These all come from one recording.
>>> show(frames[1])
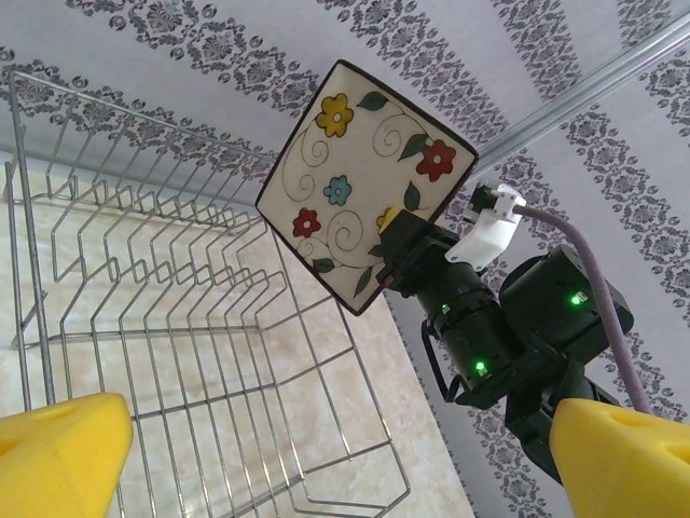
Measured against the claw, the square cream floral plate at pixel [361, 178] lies right.
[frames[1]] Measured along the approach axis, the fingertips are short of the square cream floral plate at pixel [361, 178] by 393 mm.
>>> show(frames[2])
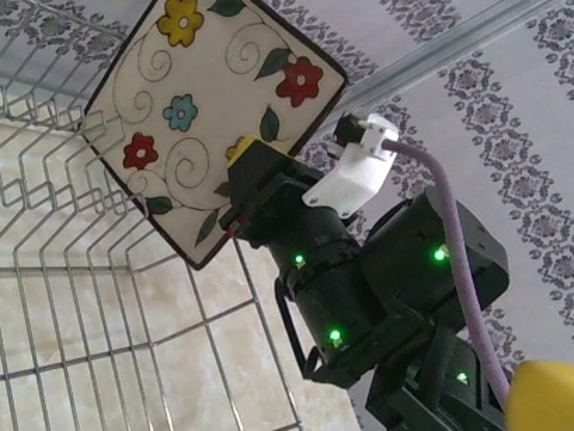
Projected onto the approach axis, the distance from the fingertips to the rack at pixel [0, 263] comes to 313 mm.
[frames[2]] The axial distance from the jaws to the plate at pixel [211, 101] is 406 mm.
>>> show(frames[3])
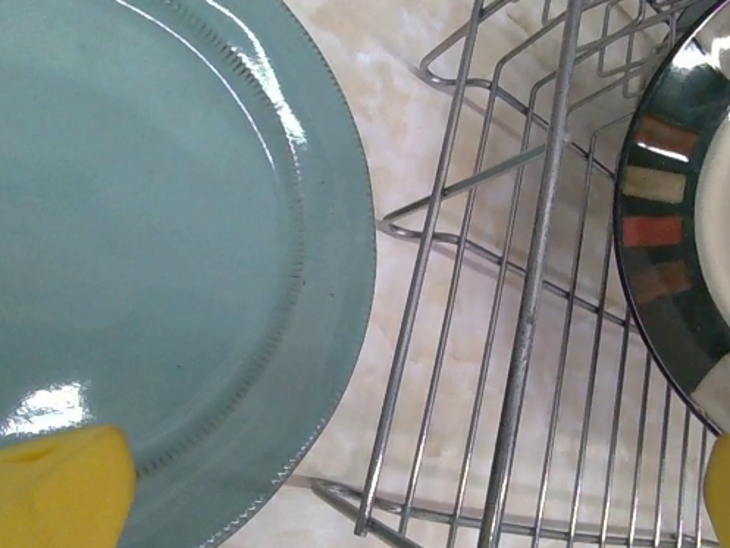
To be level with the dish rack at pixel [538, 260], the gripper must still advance 63 mm.
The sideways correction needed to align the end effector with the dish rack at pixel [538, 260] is 30 mm to the right.
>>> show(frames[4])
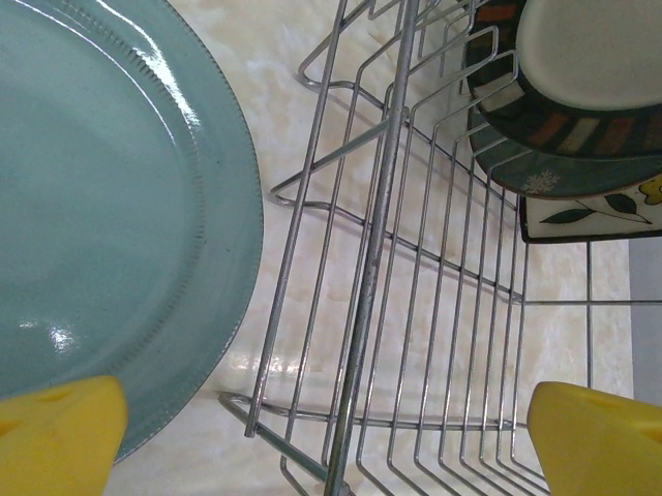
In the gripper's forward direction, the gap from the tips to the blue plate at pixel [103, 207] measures 91 mm.
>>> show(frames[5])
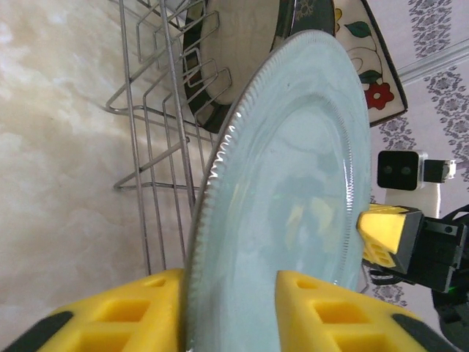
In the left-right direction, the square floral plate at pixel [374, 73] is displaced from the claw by 191 mm to the right.
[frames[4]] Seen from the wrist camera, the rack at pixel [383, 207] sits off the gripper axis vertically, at 29 mm up.
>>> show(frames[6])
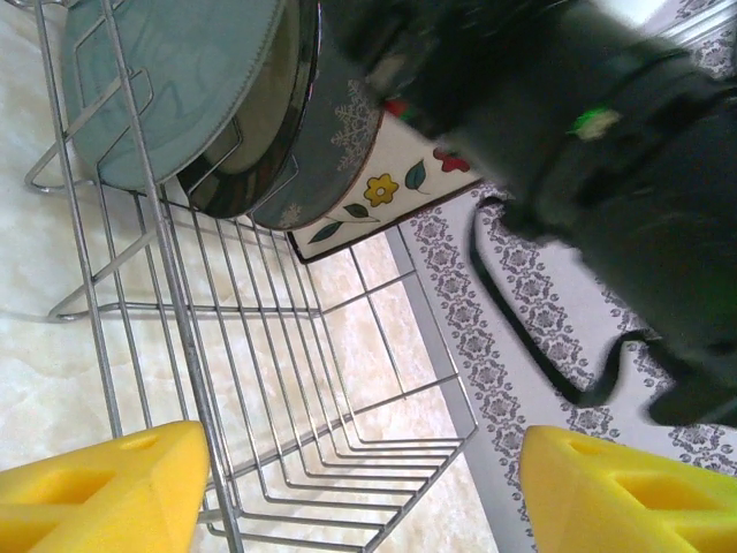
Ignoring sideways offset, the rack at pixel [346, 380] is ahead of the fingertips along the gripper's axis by 337 mm.
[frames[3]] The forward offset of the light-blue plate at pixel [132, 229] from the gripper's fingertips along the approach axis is 100 mm.
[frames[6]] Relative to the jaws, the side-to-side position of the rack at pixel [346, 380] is 20 mm to the left.
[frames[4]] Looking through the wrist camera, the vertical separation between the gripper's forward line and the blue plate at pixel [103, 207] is 14 mm up.
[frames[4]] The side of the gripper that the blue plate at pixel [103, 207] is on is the left.
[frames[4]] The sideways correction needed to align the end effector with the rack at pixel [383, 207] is 17 mm to the right.
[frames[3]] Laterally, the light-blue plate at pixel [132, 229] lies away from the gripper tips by 93 mm to the left.
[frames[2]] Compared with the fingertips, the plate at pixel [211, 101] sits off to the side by 20 mm to the left.
